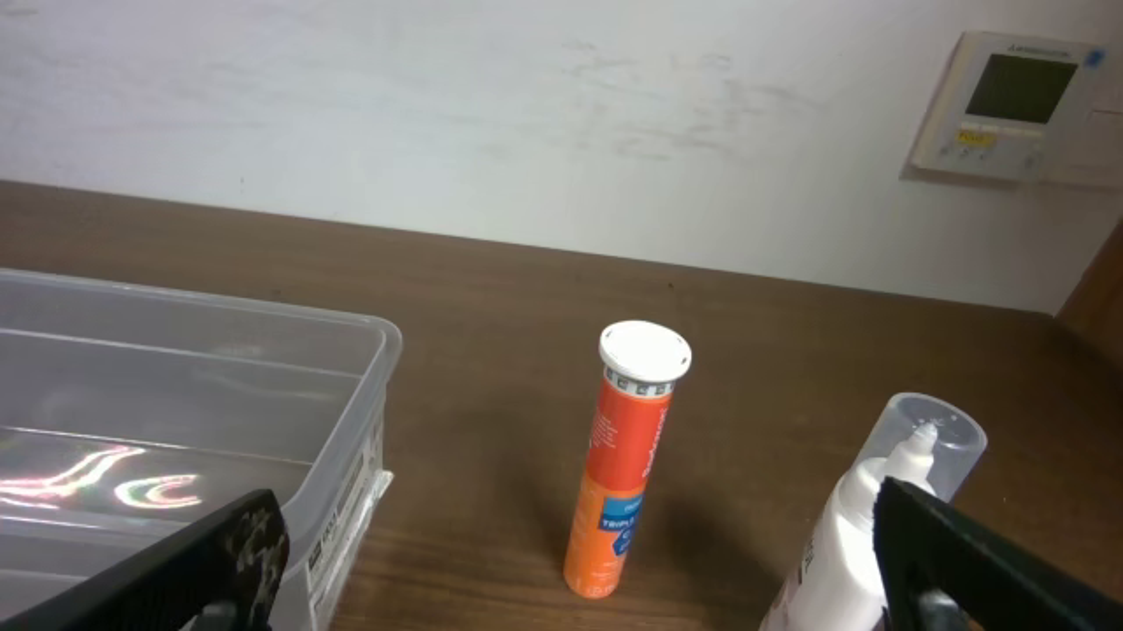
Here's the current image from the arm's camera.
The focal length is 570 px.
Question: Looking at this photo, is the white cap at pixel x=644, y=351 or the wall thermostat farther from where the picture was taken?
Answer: The wall thermostat.

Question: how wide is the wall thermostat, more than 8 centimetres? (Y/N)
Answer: Y.

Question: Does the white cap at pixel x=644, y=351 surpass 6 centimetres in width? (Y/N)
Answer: N.

